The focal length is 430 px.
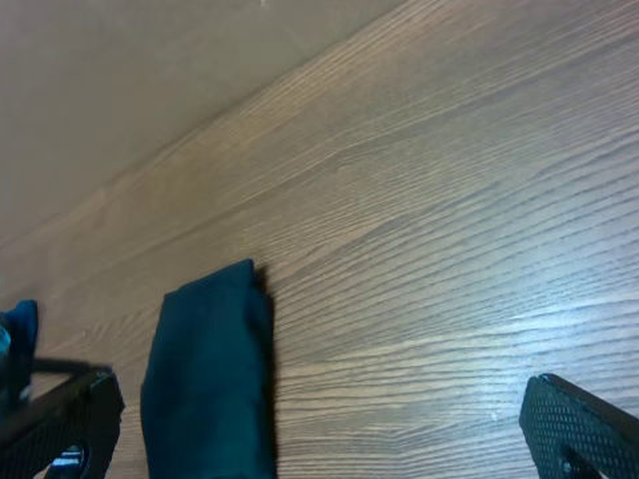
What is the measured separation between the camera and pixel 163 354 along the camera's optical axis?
1.668 feet

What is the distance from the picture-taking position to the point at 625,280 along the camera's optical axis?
1.040 ft

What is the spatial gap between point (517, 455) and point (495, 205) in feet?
0.67

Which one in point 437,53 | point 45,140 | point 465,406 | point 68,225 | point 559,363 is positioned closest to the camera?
point 559,363

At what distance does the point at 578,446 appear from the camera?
76 mm

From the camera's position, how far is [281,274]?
0.49m

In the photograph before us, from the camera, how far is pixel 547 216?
35.7 centimetres

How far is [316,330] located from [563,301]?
23.1cm

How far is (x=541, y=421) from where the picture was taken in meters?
0.09

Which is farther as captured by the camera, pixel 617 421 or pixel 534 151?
pixel 534 151

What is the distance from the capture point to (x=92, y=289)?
2.293 feet

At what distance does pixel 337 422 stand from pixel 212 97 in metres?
0.46

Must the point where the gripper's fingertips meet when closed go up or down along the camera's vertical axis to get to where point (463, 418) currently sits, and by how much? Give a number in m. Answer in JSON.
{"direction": "down", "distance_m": 0.113}

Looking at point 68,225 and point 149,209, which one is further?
point 68,225

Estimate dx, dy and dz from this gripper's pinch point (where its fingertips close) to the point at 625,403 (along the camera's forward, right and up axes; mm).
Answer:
(204, 214, -81)

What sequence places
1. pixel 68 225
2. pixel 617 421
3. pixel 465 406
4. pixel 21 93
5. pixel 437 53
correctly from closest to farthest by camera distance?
pixel 617 421
pixel 465 406
pixel 437 53
pixel 21 93
pixel 68 225

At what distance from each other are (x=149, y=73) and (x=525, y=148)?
45.5 centimetres

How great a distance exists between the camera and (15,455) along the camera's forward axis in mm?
64

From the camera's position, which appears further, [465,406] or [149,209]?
[149,209]

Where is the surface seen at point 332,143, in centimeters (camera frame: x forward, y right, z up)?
(50.3, 1.5, 11.3)

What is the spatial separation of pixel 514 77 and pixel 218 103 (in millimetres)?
394

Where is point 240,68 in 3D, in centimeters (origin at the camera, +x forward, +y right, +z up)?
(56.5, -10.4, 22.5)

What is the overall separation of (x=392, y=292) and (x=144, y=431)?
328 millimetres

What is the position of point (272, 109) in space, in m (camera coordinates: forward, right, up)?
(0.573, -0.063, 0.173)

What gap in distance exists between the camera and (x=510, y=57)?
41.0cm

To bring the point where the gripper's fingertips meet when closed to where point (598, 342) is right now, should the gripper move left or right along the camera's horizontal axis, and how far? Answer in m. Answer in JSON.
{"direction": "right", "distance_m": 0.206}

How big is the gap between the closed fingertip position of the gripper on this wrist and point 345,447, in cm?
34.6
